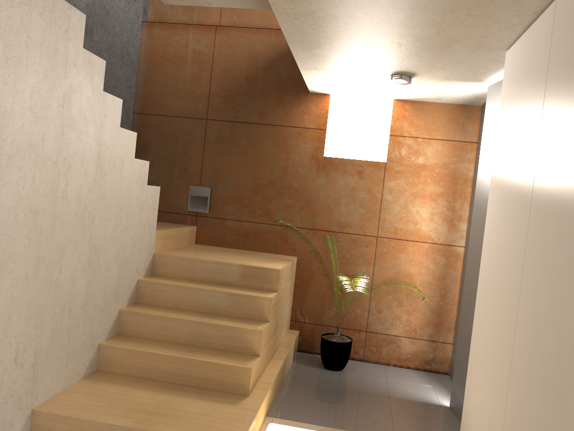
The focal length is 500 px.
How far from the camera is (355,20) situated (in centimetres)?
283

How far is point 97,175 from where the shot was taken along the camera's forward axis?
10.0 feet

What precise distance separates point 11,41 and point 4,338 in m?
1.38

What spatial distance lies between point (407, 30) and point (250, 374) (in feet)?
7.54

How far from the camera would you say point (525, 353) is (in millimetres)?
2135

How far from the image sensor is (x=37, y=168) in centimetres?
249

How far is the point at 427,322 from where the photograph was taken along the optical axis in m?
4.69

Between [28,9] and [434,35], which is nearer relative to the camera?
[28,9]

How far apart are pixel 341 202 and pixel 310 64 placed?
1.45 meters

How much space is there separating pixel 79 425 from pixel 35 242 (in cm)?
99

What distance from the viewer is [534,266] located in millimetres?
2146

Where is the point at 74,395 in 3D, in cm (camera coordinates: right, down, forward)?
(-124, 105, 289)

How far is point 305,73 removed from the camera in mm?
4130

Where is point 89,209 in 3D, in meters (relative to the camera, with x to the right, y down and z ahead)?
(-1.19, -0.04, 3.01)

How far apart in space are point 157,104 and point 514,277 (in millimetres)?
3875

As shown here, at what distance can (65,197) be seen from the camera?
275 cm

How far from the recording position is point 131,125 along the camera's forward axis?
5.10 metres

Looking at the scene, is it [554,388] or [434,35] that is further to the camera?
[434,35]

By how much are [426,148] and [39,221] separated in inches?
134

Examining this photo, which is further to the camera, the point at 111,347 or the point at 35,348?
the point at 111,347

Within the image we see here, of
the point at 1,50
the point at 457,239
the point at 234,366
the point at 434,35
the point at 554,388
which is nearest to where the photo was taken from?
the point at 554,388

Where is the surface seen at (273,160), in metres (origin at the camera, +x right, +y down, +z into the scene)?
(-0.14, -0.54, 4.89)

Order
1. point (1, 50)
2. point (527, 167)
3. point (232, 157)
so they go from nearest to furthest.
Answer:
point (1, 50) → point (527, 167) → point (232, 157)
